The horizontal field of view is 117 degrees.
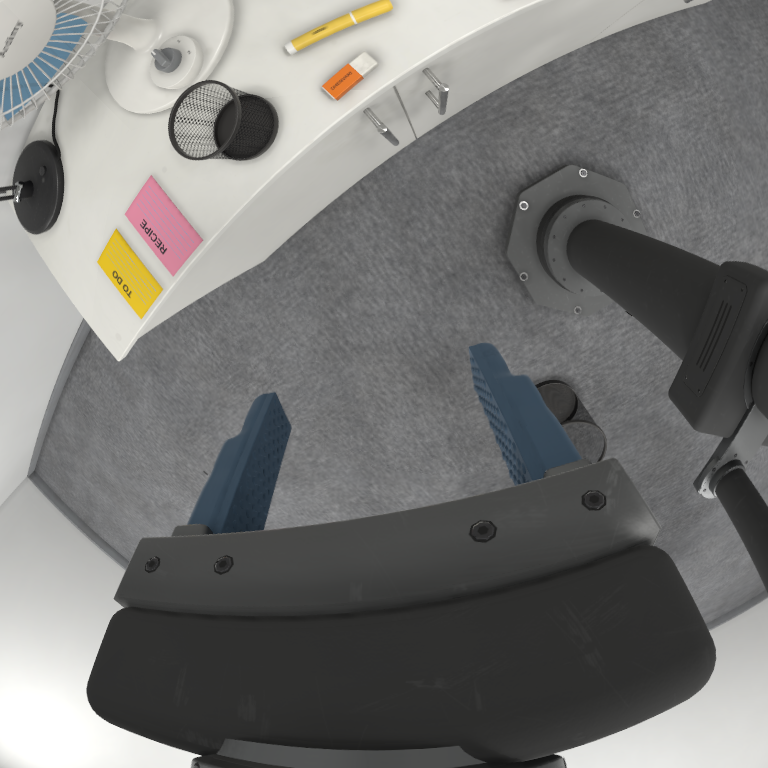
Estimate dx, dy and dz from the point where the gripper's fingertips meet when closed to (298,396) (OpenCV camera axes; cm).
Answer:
(-32.8, 4.6, 127.5)

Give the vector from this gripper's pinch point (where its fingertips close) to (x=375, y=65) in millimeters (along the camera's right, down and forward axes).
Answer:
(-5, -331, 134)

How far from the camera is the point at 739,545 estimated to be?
1659 millimetres

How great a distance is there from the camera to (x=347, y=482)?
1.638m

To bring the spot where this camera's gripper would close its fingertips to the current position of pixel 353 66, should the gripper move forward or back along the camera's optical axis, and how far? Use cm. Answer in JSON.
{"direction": "forward", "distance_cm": 13.5}

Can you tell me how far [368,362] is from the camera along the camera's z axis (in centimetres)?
131.4

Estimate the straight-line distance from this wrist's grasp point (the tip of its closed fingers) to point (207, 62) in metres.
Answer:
0.444

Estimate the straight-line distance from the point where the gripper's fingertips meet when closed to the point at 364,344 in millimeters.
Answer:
1136

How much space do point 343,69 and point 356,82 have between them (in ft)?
0.068

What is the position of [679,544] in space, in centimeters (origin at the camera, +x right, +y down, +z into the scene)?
(183.5, 99.7, 166.6)

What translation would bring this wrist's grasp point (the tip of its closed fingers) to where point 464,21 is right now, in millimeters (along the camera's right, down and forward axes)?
(88, -383, 101)

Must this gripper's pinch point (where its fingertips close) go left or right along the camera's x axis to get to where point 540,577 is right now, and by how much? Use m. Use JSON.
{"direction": "right", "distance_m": 0.029}

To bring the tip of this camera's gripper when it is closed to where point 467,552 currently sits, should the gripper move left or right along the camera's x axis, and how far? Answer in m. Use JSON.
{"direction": "right", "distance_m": 0.018}

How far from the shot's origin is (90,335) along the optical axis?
1425 mm

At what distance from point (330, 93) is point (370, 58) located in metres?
0.058

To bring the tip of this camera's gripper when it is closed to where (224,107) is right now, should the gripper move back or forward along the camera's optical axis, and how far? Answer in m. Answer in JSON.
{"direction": "forward", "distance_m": 0.167}

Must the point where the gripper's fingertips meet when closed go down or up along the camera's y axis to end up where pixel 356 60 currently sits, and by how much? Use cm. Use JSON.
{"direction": "up", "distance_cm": 33.7}

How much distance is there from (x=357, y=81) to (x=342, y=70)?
21 mm

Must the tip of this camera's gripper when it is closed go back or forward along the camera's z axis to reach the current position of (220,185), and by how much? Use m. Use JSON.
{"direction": "forward", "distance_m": 0.227}

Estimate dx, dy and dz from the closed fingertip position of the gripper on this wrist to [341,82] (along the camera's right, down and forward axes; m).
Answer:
(-0.040, -0.316, 0.146)
